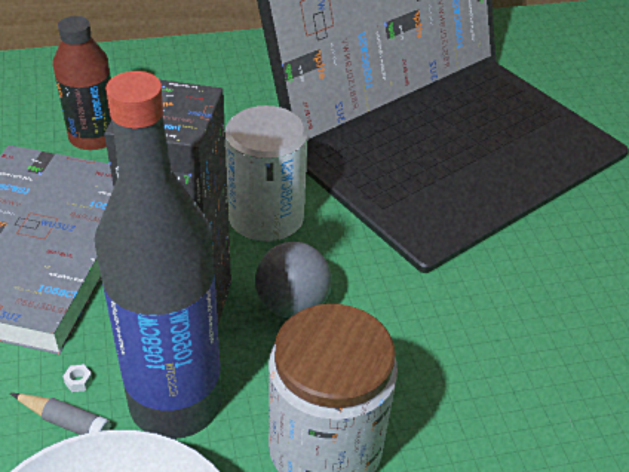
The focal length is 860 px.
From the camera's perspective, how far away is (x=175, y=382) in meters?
0.614

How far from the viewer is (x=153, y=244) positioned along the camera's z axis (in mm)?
528

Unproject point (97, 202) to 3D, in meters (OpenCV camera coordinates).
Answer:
(-0.206, -0.031, 0.814)

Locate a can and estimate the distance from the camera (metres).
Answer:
(266, 172), 0.761 metres

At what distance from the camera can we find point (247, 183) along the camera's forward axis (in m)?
0.774

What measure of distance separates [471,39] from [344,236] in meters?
0.323

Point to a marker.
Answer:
[64,414]

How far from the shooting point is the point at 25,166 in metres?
0.847

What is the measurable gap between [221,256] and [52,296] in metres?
0.150

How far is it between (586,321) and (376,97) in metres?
0.338

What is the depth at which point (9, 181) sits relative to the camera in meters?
0.830

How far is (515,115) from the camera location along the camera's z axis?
0.968 metres

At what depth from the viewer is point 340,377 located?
559 millimetres

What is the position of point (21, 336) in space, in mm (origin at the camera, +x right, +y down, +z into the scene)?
(-247, 84, 716)

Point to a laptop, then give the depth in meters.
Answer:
(417,86), 0.981 meters

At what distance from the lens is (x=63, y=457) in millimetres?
598

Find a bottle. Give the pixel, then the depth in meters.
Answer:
(82, 83), 0.856 meters
